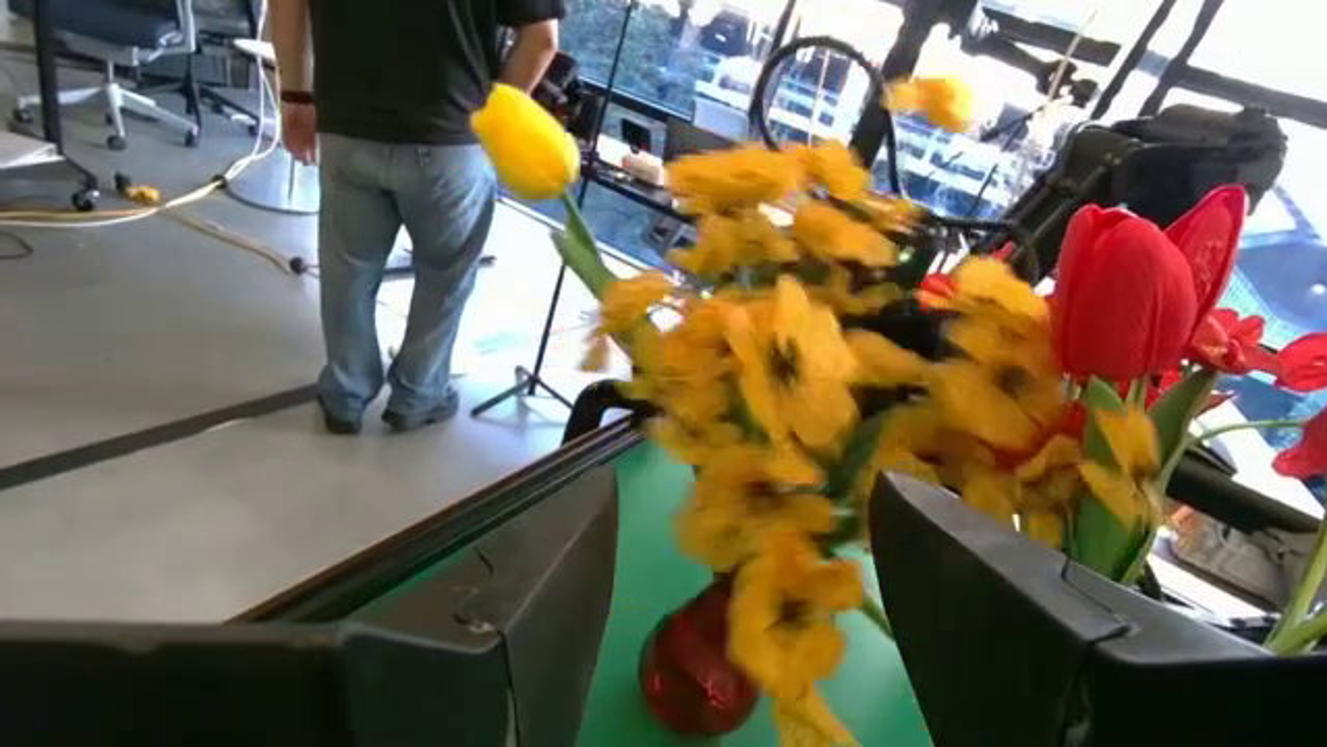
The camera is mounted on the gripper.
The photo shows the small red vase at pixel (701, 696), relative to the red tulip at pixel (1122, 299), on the left.
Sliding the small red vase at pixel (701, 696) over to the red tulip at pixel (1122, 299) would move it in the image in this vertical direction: up.
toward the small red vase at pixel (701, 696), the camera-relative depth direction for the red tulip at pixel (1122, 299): farther
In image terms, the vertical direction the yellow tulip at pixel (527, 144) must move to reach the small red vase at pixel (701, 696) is down.
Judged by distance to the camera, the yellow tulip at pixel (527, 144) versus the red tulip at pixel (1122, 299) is farther.
